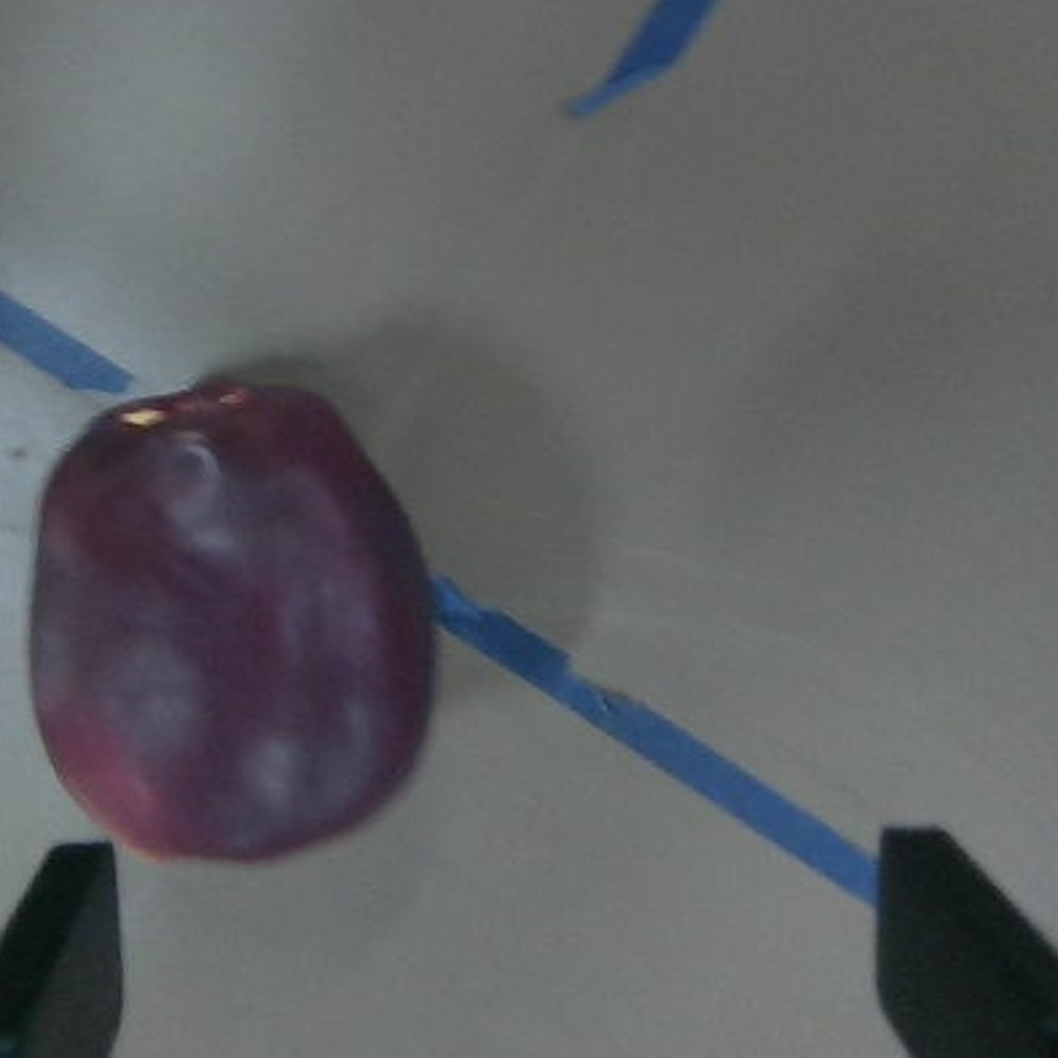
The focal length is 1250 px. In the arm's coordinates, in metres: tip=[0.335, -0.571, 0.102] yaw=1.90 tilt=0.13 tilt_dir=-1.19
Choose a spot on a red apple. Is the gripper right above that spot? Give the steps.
Red apple: pixel (234, 629)
Where the gripper would land: (520, 627)
Offset right in the picture ~ -0.046 m
Offset up in the picture ~ 0.016 m
Picture right, in the arm's axes = (cos(yaw), sin(yaw)) = (cos(1.90), sin(1.90)) = (-0.323, 0.946)
Picture up, in the arm's axes = (-sin(yaw), cos(yaw)) = (-0.946, -0.323)
Move = offset right * picture right + offset up * picture up = -0.046 * (-0.323, 0.946) + 0.016 * (-0.946, -0.323) = (0.000, -0.049) m
Goal = tip + move = (0.335, -0.571) + (0.000, -0.049) = (0.335, -0.620) m
Length of the move = sqrt(0.000**2 + (-0.049)**2) = 0.049 m
Lined up (within 0.02 m)? 0.049 >= 0.02, so no
